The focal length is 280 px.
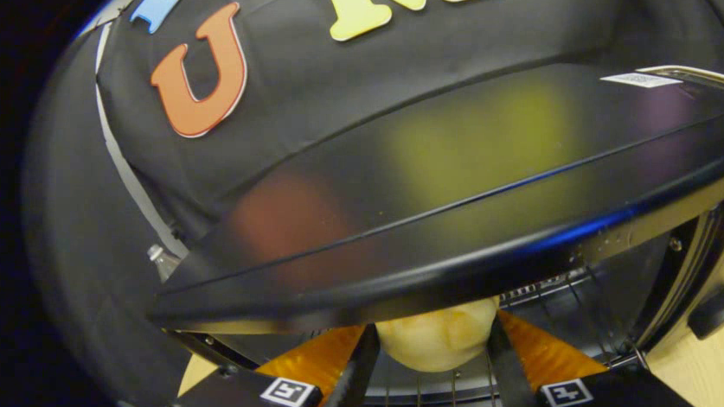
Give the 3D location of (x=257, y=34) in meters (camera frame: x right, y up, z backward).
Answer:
(-0.237, 0.367, -0.412)

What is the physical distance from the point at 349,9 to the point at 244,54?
22.0 cm

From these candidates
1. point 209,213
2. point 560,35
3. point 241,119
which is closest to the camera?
point 560,35

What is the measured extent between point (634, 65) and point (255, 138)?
0.76 m

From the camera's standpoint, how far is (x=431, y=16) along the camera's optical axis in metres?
0.34

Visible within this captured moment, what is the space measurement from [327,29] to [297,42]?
58mm

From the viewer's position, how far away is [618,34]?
24.4cm

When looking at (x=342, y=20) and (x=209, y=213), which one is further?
(x=209, y=213)

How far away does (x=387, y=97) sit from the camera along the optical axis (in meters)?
0.42

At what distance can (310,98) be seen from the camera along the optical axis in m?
0.44

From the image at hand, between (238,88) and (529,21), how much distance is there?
21.30 inches

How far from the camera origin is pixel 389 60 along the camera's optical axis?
1.285 ft

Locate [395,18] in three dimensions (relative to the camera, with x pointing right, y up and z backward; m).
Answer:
(0.027, 0.349, -0.359)

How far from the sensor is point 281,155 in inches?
19.45

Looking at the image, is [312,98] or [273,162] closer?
[312,98]

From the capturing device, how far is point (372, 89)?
1.370ft

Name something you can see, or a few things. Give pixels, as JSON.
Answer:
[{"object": "black toaster oven", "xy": [438, 178]}, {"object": "wire rack", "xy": [438, 403]}]

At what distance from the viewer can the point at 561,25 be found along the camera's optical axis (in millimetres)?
281
